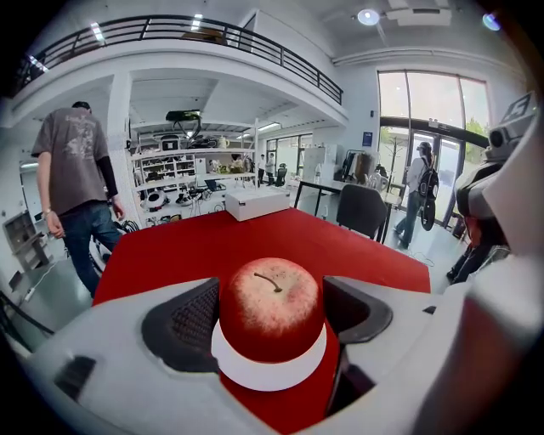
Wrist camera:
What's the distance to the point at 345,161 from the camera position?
360 centimeters from the camera.
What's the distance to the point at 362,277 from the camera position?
22 centimeters from the camera.
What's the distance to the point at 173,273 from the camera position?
22 centimeters from the camera.
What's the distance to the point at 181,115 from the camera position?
123 centimeters from the camera.
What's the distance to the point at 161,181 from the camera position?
161 centimeters from the camera.
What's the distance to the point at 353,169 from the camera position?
330 centimeters from the camera.
